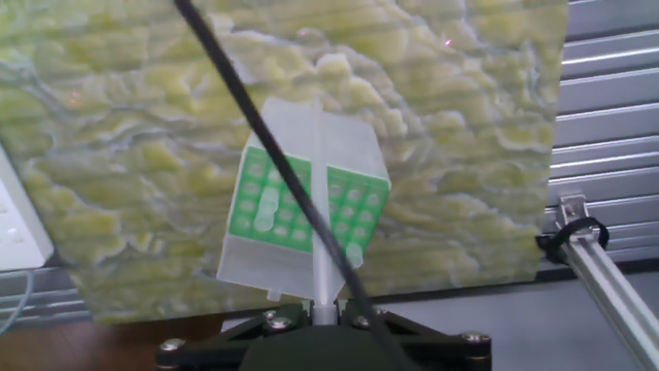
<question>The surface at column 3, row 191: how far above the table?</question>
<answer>3.0 centimetres.</answer>
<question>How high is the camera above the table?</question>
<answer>45.7 centimetres.</answer>
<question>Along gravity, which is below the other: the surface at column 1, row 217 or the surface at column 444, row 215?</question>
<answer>The surface at column 444, row 215.</answer>
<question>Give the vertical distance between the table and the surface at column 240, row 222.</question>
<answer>13.5 centimetres.</answer>
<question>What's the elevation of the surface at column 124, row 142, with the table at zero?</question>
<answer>0.0 centimetres.</answer>
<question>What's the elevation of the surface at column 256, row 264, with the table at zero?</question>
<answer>9.3 centimetres.</answer>
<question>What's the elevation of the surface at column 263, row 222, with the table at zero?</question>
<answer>14.4 centimetres.</answer>
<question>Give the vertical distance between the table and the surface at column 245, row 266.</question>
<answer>9.4 centimetres.</answer>
